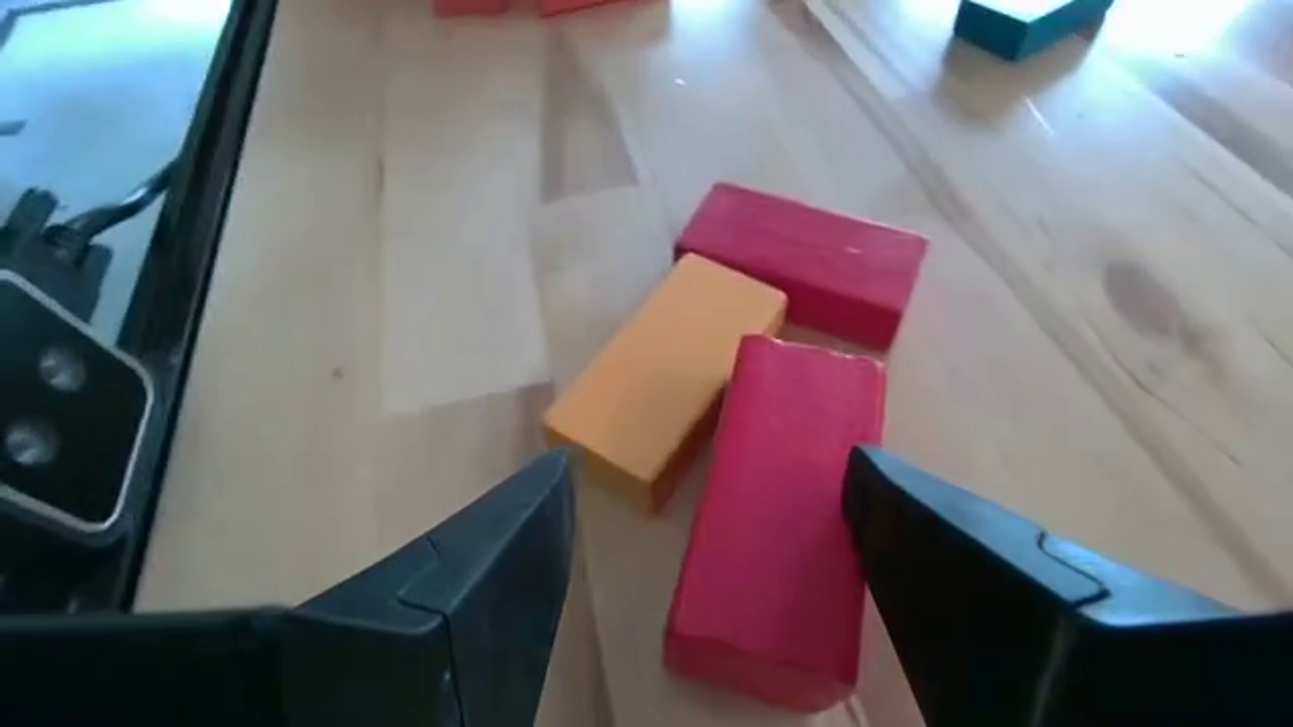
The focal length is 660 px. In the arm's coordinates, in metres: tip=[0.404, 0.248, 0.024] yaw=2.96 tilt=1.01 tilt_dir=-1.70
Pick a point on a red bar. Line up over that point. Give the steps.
Red bar: pixel (764, 612)
Going straight down, the gripper lands at: (725, 489)
Gap right in the picture ≈ 0.005 m
Gap up in the picture ≈ -0.020 m
Picture right, in the arm's axes = (cos(yaw), sin(yaw)) = (cos(2.96), sin(2.96)) = (-0.984, 0.181)
Picture up, in the arm's axes = (-sin(yaw), cos(yaw)) = (-0.181, -0.984)
Move = gap right * picture right + gap up * picture up = 0.005 * (-0.984, 0.181) + (-0.020) * (-0.181, -0.984) = (-0.001, 0.021) m
New position = tip + move = (0.404, 0.248) + (-0.001, 0.021) = (0.403, 0.269) m
Length of the move = sqrt((-0.001)^2 + 0.021^2) = 0.021 m
Lined up already (within 0.02 m)? 0.021 >= 0.02, so no
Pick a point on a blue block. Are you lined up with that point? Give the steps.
Blue block: pixel (1013, 29)
Going straight down, the gripper lands at: (725, 489)
Gap right in the picture ≈ 0.114 m
Gap up in the picture ≈ 0.187 m
Picture right, in the arm's axes = (cos(yaw), sin(yaw)) = (cos(2.96), sin(2.96)) = (-0.984, 0.181)
Picture up, in the arm's axes = (-sin(yaw), cos(yaw)) = (-0.181, -0.984)
Move = gap right * picture right + gap up * picture up = 0.114 * (-0.984, 0.181) + 0.187 * (-0.181, -0.984) = (-0.146, -0.163) m
New position = tip + move = (0.404, 0.248) + (-0.146, -0.163) = (0.258, 0.085) m
Length of the move = sqrt((-0.146)^2 + (-0.163)^2) = 0.219 m
Lined up (within 0.02 m)? 0.219 >= 0.02, so no
